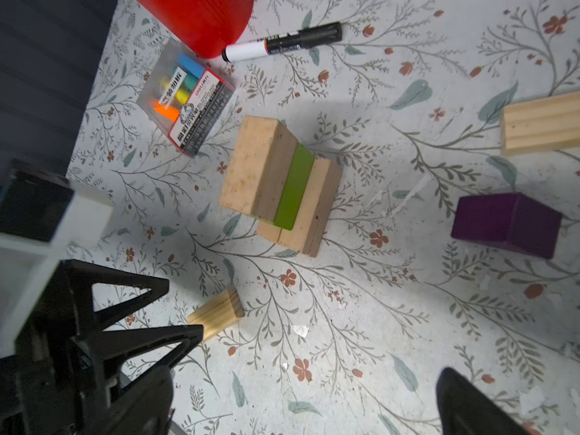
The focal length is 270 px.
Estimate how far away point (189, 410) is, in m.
0.277
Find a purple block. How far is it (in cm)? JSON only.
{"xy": [509, 222], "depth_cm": 15.5}
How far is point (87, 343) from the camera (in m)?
0.152
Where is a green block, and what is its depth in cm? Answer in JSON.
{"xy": [301, 166], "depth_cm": 20.3}
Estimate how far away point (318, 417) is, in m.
0.217
